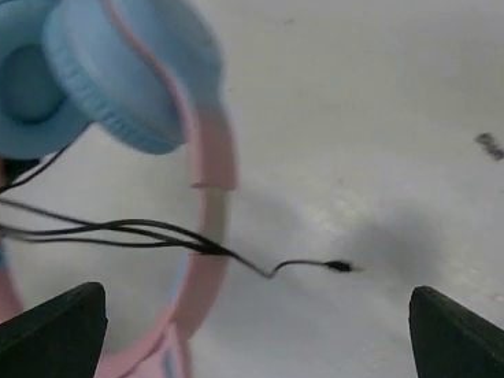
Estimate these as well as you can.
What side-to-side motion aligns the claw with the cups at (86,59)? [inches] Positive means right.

-2.9

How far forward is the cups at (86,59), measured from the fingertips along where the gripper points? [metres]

0.114

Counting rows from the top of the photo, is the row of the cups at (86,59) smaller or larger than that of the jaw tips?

smaller

